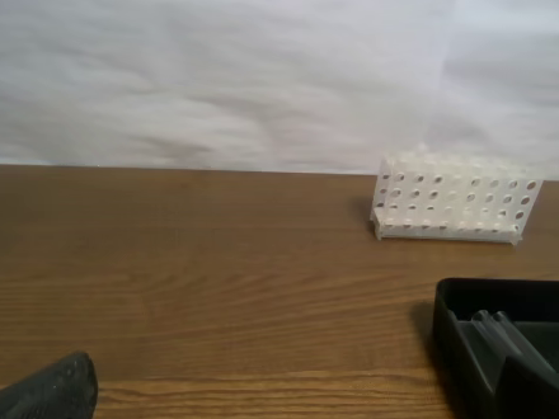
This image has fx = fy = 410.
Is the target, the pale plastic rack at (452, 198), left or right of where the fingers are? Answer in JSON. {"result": "right"}
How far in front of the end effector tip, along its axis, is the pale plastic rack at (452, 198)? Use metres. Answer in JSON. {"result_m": 0.375}
